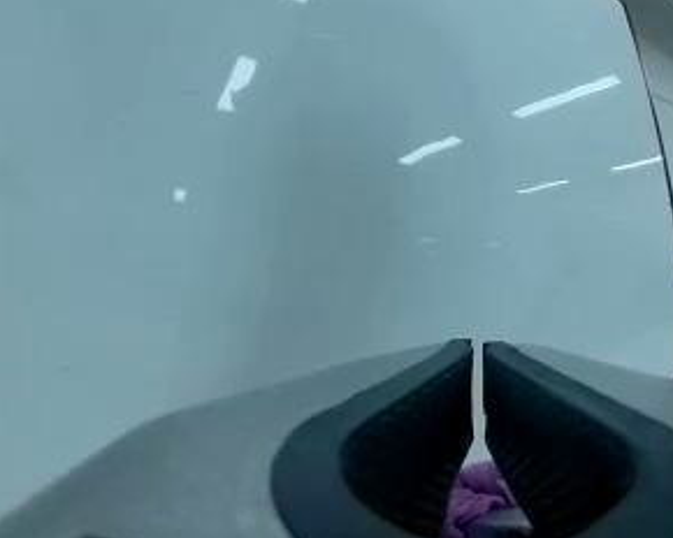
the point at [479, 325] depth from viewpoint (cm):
30.3
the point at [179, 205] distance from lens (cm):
23.5
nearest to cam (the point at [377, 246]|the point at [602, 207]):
point at [377, 246]
